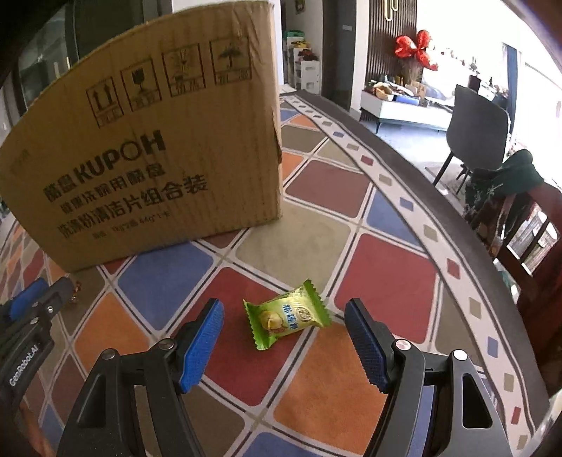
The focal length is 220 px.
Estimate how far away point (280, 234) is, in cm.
16.2
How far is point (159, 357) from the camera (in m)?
0.062
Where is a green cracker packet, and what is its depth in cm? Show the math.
Location: (299, 308)
Endpoints: (250, 326), (322, 302)
Span in pixels = sqrt((322 - 250)^2 + (326 - 302)^2) = 76 px
Actual span: about 4.1 cm
Depth = focal length * actual span / span in pixels = 220 * 4.1 / 76 = 11.9 cm
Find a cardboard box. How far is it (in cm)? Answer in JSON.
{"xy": [153, 145], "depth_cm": 9.0}
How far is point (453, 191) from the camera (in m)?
1.316
